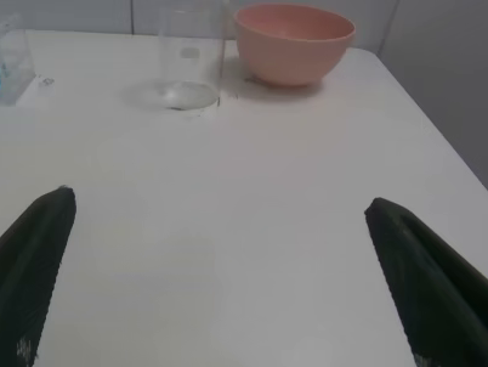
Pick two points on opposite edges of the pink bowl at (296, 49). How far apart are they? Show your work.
Physical span ≈ 12.5 cm
Edges: (238, 44), (349, 44)
Span in the image = 349 - 238 = 111 px
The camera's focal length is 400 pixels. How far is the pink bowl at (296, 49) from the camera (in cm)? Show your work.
Depth = focal length · physical span / span in the image = 400 · 12.5 / 111 = 45.0 cm
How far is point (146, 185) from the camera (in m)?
0.347
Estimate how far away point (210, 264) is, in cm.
28.3
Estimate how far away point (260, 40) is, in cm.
44.5
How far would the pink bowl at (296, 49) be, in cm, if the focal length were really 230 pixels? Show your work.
Depth = focal length · physical span / span in the image = 230 · 12.5 / 111 = 25.9 cm
